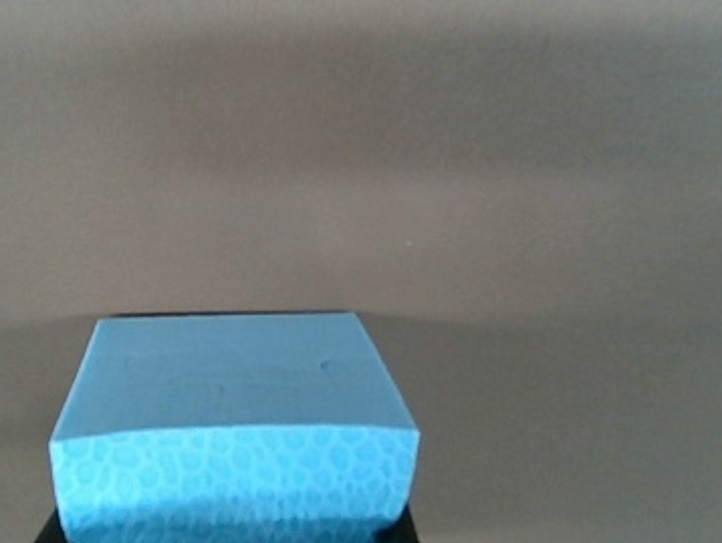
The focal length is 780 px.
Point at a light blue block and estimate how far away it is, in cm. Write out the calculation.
Pixel: (232, 451)
Endpoints: (61, 515), (398, 515)
Size in pixels = 398 - 61 = 337 px
Actual size ≈ 5.7 cm
Depth = focal length * actual size / size in pixels = 780 * 5.7 / 337 = 13.2 cm
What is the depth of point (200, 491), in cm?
12.8
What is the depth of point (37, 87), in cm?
16.5
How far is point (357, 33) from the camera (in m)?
0.164
